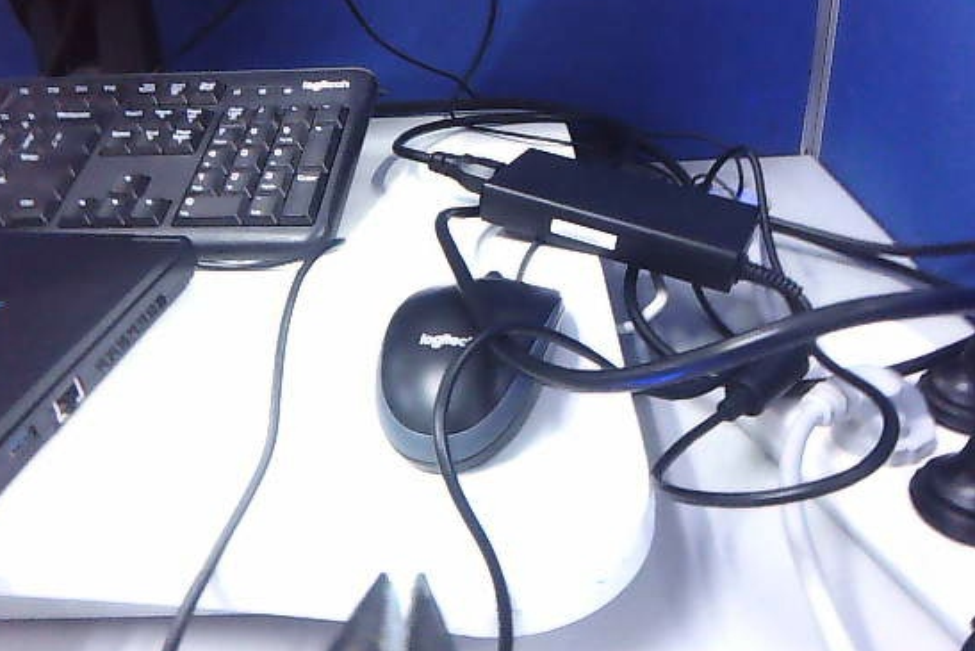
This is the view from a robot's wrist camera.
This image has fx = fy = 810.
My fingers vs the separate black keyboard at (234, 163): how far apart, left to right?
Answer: Approximately 0.132 meters left.
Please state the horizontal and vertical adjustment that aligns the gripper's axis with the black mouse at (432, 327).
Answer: Move 0.009 meters left and 0.082 meters down.
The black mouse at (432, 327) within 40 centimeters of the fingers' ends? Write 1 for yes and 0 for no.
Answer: 1
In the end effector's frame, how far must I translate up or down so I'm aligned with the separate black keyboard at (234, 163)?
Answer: It's 0.104 meters down.
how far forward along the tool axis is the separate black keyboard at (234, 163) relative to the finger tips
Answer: Roughly 0.347 meters.
